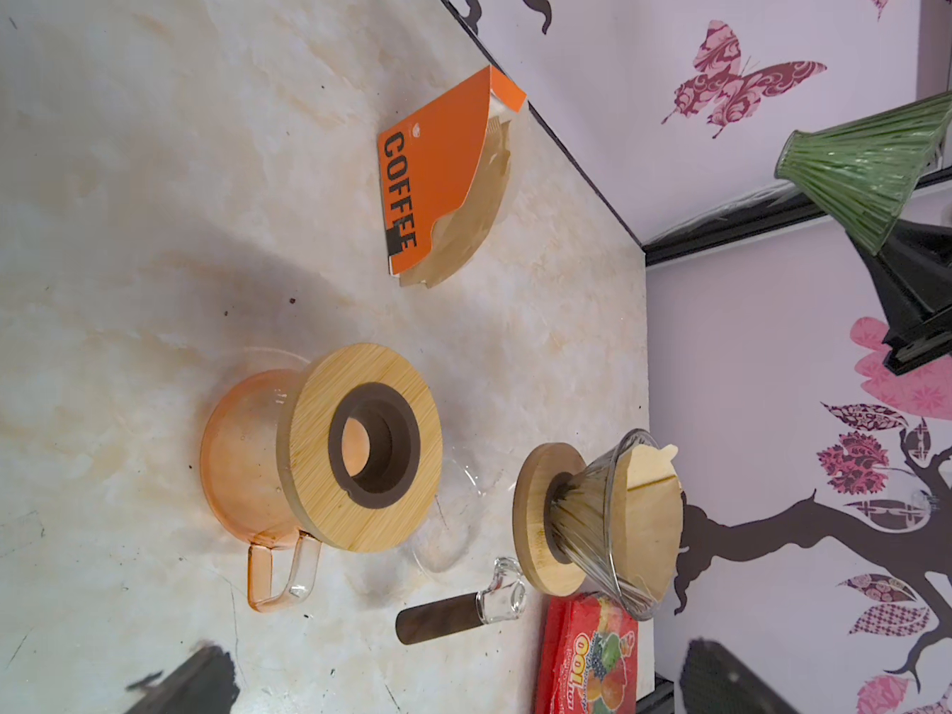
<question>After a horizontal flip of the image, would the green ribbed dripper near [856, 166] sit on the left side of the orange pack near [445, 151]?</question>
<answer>Yes.</answer>
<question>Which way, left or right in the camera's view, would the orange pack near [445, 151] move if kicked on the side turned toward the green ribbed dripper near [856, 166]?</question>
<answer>Left.</answer>
